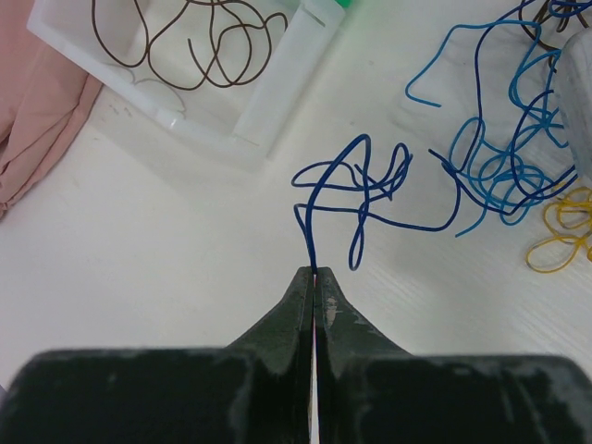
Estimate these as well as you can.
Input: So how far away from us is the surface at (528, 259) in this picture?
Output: Estimated at 25.1 centimetres.
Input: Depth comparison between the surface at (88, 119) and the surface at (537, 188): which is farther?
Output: I think the surface at (88, 119).
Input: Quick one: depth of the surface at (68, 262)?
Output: 39.8 centimetres.
